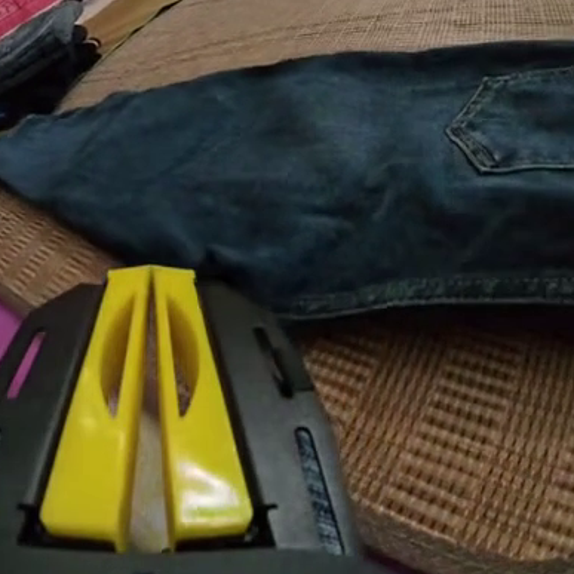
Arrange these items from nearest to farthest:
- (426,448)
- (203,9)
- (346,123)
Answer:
1. (426,448)
2. (346,123)
3. (203,9)

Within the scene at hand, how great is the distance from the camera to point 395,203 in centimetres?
25.3

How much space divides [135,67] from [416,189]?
670 mm

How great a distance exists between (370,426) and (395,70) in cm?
32.5

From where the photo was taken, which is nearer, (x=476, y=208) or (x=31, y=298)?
(x=476, y=208)

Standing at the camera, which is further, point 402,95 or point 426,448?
point 402,95

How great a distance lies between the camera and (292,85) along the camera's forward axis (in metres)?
0.398

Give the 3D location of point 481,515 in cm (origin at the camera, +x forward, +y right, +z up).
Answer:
(16.1, 9.0, -9.5)

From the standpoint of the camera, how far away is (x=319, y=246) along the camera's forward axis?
253 mm

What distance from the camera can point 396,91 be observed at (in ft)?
1.153

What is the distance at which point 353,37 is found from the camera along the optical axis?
0.462m

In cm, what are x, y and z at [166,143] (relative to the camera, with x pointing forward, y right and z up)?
(42.0, -12.4, 15.6)

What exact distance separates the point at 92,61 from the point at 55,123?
32.6cm

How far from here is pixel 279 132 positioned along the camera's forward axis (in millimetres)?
355

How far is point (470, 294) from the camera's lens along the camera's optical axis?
20.0cm

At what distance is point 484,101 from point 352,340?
0.219m

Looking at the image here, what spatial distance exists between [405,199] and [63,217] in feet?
1.133

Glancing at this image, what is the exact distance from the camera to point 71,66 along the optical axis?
0.745 metres

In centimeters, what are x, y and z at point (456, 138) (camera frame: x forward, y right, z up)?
(27.6, 12.2, 9.8)

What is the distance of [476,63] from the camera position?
33.0cm

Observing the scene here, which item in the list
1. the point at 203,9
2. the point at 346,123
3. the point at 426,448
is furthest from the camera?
the point at 203,9
